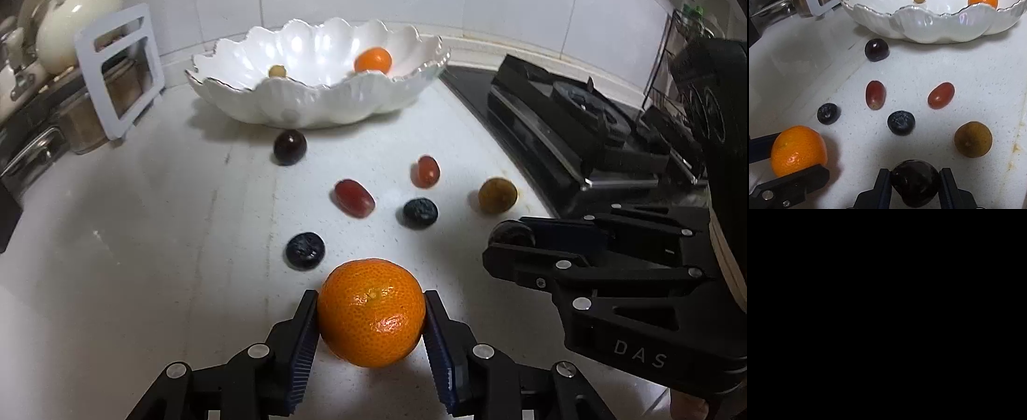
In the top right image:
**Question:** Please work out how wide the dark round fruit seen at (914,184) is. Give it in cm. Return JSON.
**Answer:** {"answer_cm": 2.6}

